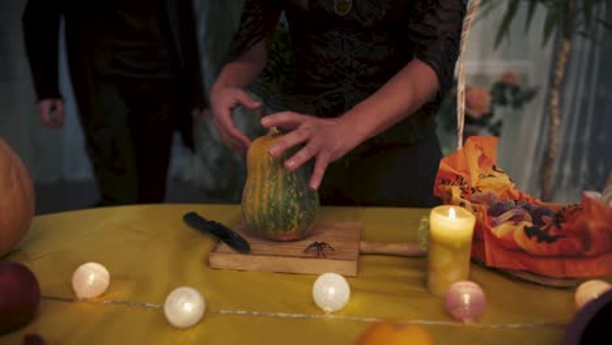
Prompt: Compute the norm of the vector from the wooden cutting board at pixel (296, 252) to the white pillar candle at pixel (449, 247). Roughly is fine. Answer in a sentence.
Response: Measured point to point, the wooden cutting board at pixel (296, 252) and the white pillar candle at pixel (449, 247) are 1ft apart.

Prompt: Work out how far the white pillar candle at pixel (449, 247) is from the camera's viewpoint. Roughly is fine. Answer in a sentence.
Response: The z-distance from the camera to the white pillar candle at pixel (449, 247) is 5ft.

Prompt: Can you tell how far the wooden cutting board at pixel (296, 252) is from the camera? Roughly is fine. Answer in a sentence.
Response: The camera's distance to the wooden cutting board at pixel (296, 252) comes out to 5ft.

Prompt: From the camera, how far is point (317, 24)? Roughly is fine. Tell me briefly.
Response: The camera's distance to point (317, 24) comes out to 7ft.

